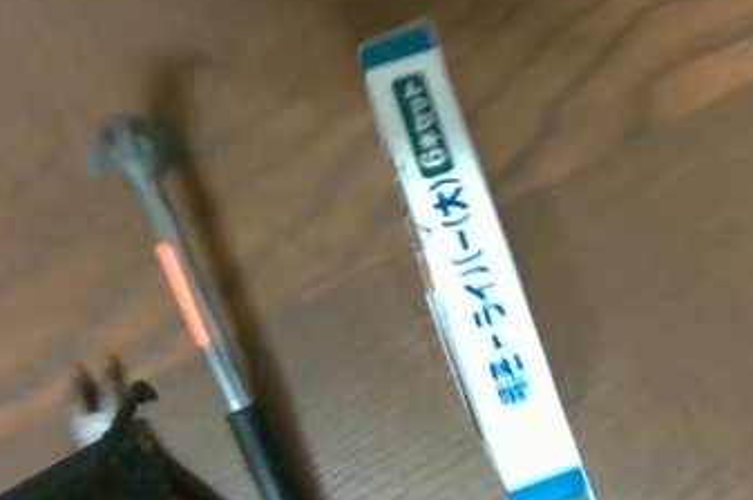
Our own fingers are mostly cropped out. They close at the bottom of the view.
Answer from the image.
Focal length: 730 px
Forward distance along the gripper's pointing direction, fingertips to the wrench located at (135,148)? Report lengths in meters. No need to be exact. 0.16 meters.
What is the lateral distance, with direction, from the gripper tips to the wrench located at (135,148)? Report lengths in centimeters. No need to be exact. Left 12 centimeters.
